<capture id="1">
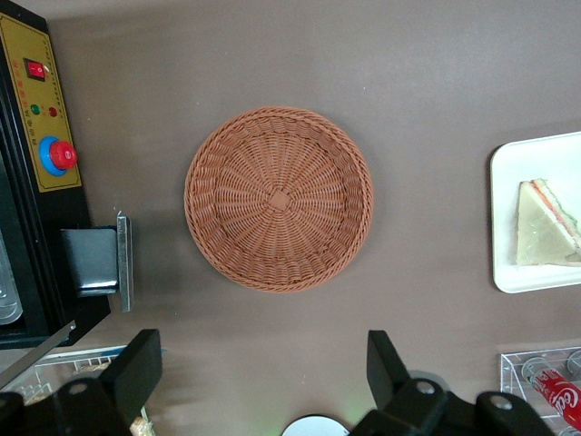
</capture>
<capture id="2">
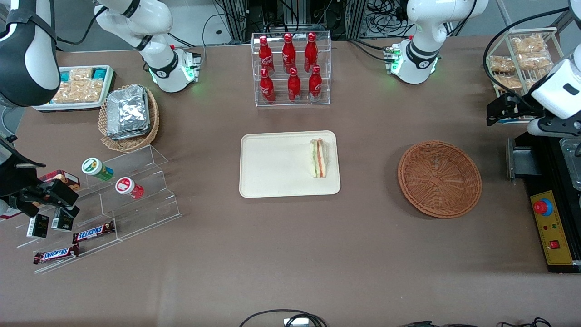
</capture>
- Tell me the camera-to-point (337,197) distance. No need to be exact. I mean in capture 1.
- 580 mm
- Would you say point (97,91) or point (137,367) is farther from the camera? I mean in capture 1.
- Point (97,91)
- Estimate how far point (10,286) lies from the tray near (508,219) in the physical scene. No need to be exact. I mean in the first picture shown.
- 787 mm
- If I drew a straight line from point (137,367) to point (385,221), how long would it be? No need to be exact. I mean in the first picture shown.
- 530 mm
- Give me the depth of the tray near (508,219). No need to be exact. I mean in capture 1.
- 598 mm
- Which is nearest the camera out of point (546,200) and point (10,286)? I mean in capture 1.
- Point (10,286)
